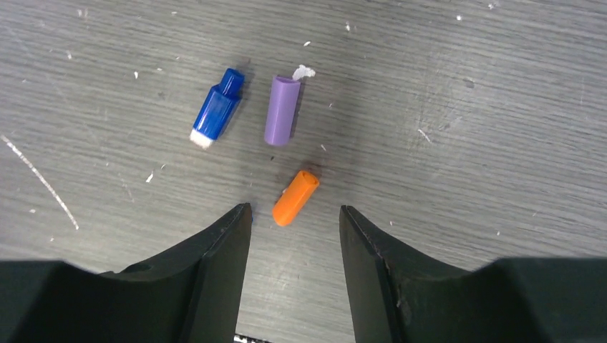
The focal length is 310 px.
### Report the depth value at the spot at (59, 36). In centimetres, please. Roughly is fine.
I'd say 15 cm.

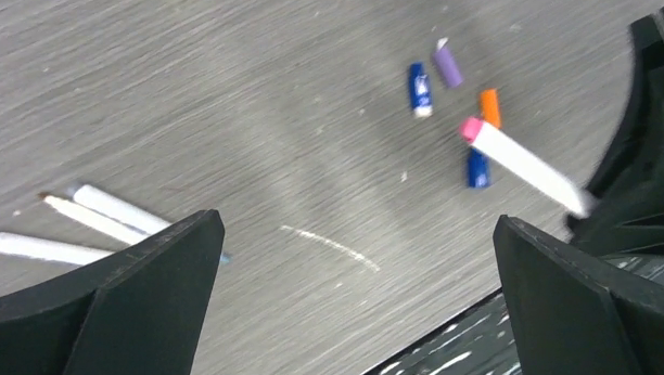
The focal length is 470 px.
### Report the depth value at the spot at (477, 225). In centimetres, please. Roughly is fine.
I'd say 36 cm.

